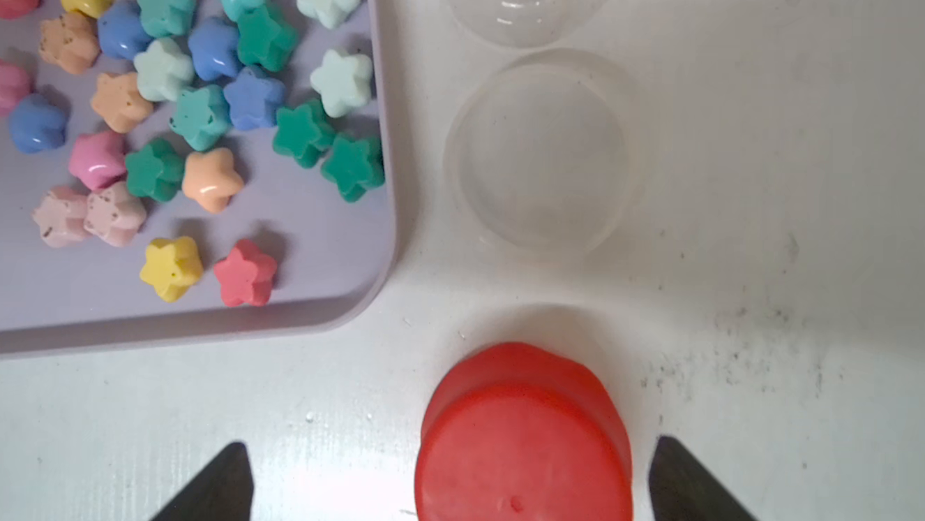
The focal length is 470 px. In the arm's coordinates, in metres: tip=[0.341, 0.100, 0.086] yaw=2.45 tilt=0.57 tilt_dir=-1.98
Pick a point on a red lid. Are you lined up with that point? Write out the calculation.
Red lid: pixel (522, 478)
Where the gripper would land: (471, 393)
Offset right in the image ≈ 0.016 m
Offset up in the image ≈ -0.023 m
Image right, in the arm's axes = (cos(yaw), sin(yaw)) = (cos(2.45), sin(2.45)) = (-0.770, 0.638)
Image up, in the arm's axes = (-sin(yaw), cos(yaw)) = (-0.638, -0.770)
Move = offset right · image right + offset up · image up = 0.016 · (-0.770, 0.638) + (-0.023) · (-0.638, -0.770) = (0.002, 0.028) m
Goal = tip + move = (0.341, 0.100) + (0.002, 0.028) = (0.343, 0.128) m
Distance to move = √(0.002² + 0.028²) = 0.028 m
Lined up (within 0.02 m)? 0.028 ≥ 0.02, so no
